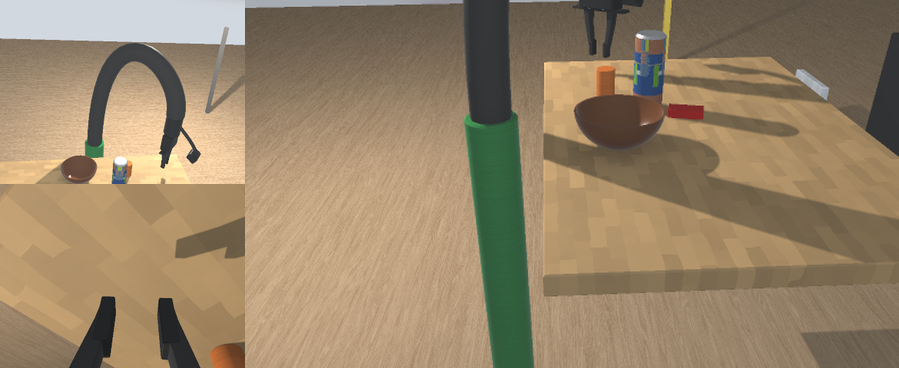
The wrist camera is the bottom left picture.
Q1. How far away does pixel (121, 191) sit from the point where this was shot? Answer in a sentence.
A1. Relative to the camera, pixel (121, 191) sits at a depth of 12.5 cm.

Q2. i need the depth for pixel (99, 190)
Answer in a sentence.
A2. In this image, the depth of pixel (99, 190) is roughly 12.6 cm.

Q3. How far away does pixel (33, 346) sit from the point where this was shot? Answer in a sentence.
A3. Seen from the camera, pixel (33, 346) lies at a depth of 143.9 cm.

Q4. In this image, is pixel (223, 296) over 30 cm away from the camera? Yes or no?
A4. No

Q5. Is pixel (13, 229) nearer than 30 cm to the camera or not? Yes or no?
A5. Yes

